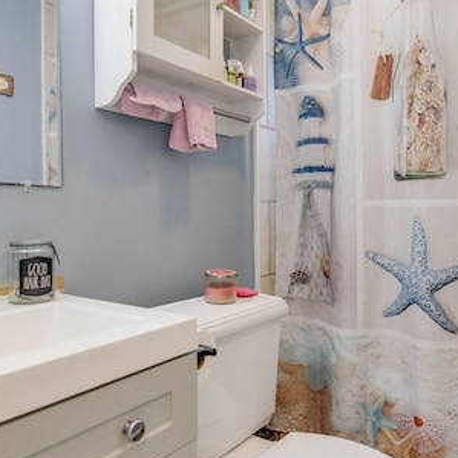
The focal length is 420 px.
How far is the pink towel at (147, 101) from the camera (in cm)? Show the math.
Edges: (120, 96), (182, 110)
True size ~ 16.6 cm
Size in pixels = sqrt((182 - 120)**2 + (110 - 96)**2) = 64 px
Distance from the camera = focal length * true size / size in pixels = 420 * 16.6 / 64 = 108.9 cm
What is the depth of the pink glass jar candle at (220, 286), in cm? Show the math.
Edges: (220, 268), (220, 304)
True size ~ 10.2 cm
Size in pixels = 304 - 268 = 36 px
Distance from the camera = focal length * true size / size in pixels = 420 * 10.2 / 36 = 119.0 cm
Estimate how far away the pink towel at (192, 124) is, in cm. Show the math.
Edges: (186, 96), (186, 153)
True size ~ 15.9 cm
Size in pixels = 153 - 96 = 57 px
Distance from the camera = focal length * true size / size in pixels = 420 * 15.9 / 57 = 117.2 cm
